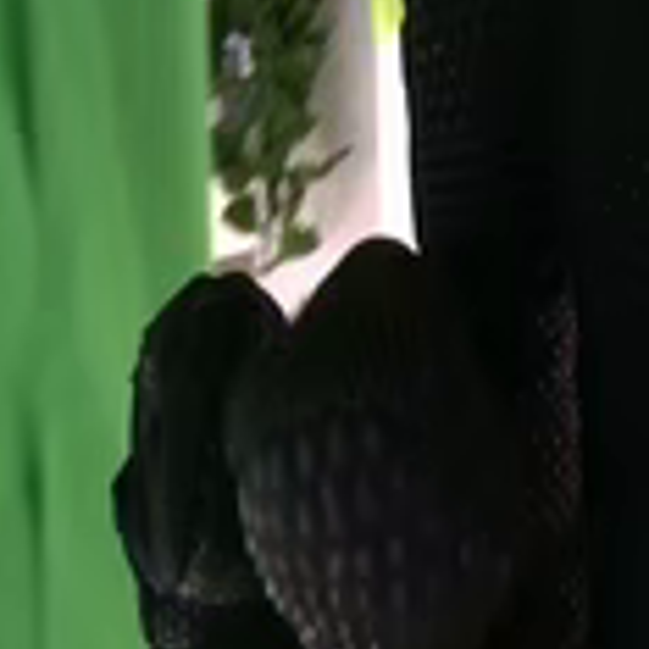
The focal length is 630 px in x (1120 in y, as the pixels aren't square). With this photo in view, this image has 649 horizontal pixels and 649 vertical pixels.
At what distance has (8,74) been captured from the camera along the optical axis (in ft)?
3.810

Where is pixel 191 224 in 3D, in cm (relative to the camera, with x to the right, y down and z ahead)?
(-26.4, -11.3, 136.4)

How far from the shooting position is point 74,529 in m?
1.296

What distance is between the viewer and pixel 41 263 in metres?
1.225

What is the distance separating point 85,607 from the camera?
4.324ft

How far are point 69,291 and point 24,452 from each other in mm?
182

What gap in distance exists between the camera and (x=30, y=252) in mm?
1213

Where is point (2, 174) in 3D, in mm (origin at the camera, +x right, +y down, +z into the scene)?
(-533, -139, 1175)

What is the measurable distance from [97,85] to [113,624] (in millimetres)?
596

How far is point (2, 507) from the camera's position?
4.033ft

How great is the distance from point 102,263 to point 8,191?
166 mm

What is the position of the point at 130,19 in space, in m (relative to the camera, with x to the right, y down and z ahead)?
(-0.353, -0.319, 1.271)

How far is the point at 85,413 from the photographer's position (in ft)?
4.227

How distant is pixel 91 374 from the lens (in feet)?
4.219

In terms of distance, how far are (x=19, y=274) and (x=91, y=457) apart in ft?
0.754

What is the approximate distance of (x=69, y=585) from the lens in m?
1.298
